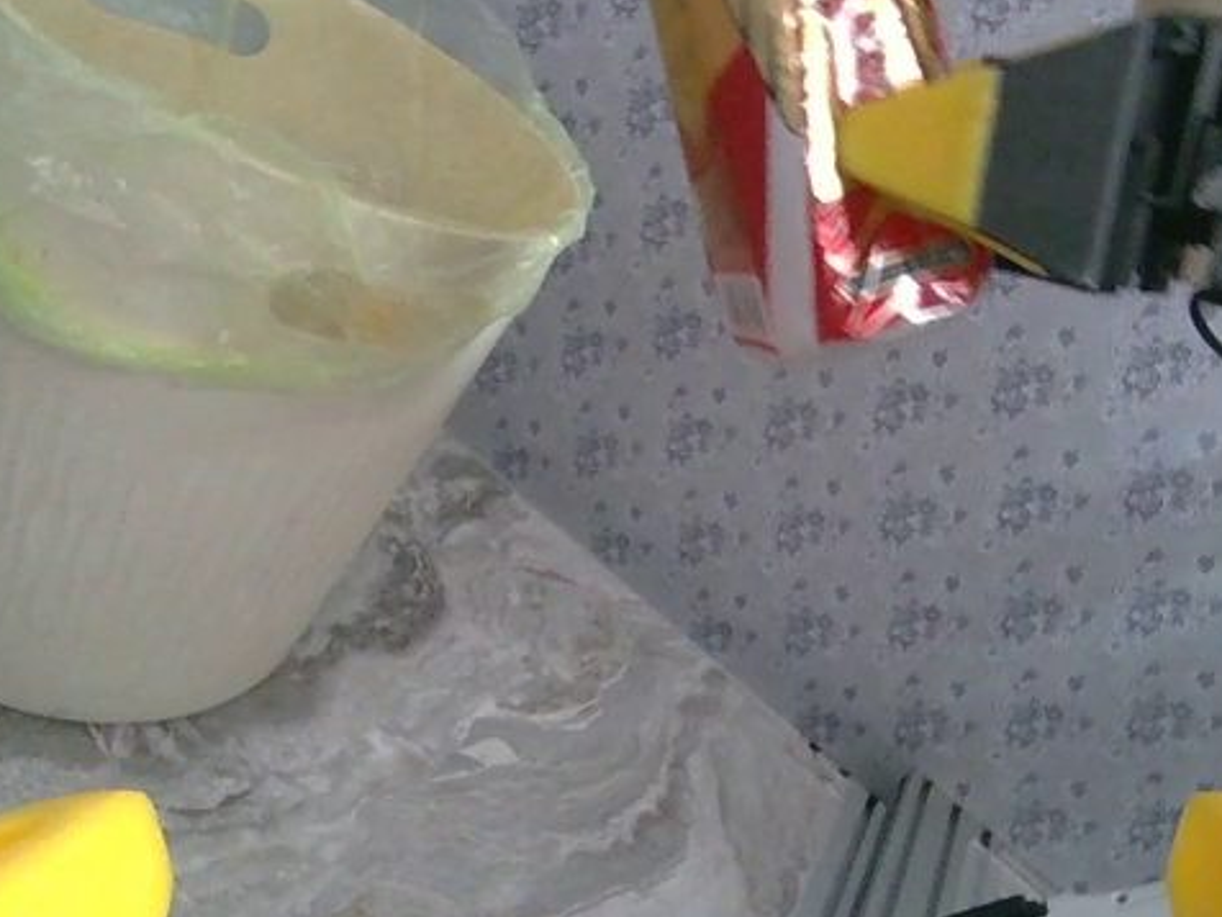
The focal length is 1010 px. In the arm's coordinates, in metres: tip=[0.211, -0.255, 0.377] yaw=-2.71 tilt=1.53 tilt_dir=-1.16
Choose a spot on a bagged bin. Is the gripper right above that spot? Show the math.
Bagged bin: at (98, 548)
Where the gripper would land: below the picture
Error right in the picture ≈ -0.123 m
Error up in the picture ≈ 0.265 m
Picture right, in the arm's axes = (cos(yaw), sin(yaw)) = (cos(-2.71), sin(-2.71)) = (-0.908, -0.418)
Picture up, in the arm's axes = (-sin(yaw), cos(yaw)) = (0.418, -0.908)
Move = error right × picture right + error up × picture up = -0.123 × (-0.908, -0.418) + 0.265 × (0.418, -0.908) = (0.222, -0.189) m
New position = tip + move = (0.211, -0.255) + (0.222, -0.189) = (0.433, -0.444) m
Distance to move = √(0.222² + (-0.189)²) = 0.292 m
Lined up (within 0.02 m)? 0.292 ≥ 0.02, so no
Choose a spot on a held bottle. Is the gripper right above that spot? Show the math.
Held bottle: at (804, 111)
Where the gripper would land: below the picture
Error right in the picture ≈ 0.011 m
Error up in the picture ≈ 0.189 m
Picture right, in the arm's axes = (cos(yaw), sin(yaw)) = (cos(-2.71), sin(-2.71)) = (-0.908, -0.418)
Picture up, in the arm's axes = (-sin(yaw), cos(yaw)) = (0.418, -0.908)
Move = error right × picture right + error up × picture up = 0.011 × (-0.908, -0.418) + 0.189 × (0.418, -0.908) = (0.069, -0.176) m
New position = tip + move = (0.211, -0.255) + (0.069, -0.176) = (0.280, -0.431) m
Distance to move = √(0.069² + (-0.176)²) = 0.189 m
Lined up (within 0.02 m)? 0.189 ≥ 0.02, so no
